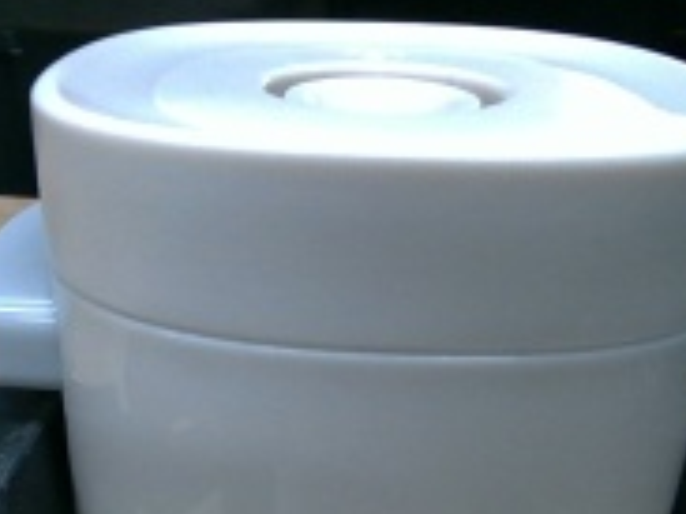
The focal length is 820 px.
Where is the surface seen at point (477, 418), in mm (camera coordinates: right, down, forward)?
(10, 12, 61)

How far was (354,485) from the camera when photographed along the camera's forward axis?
2.46 inches

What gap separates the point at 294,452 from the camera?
0.203ft

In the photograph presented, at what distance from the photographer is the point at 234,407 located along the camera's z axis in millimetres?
62

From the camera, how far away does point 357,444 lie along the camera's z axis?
0.06m

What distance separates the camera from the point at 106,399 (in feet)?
0.22

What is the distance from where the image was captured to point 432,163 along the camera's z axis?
5.6 cm

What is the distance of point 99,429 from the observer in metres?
0.07

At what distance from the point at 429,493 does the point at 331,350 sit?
0.01 metres

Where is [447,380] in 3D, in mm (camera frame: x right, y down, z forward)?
(8, 9, 60)

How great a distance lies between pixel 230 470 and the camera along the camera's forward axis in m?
0.06

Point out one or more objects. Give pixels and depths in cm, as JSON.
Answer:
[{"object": "jar", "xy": [384, 392], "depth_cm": 6.0}]
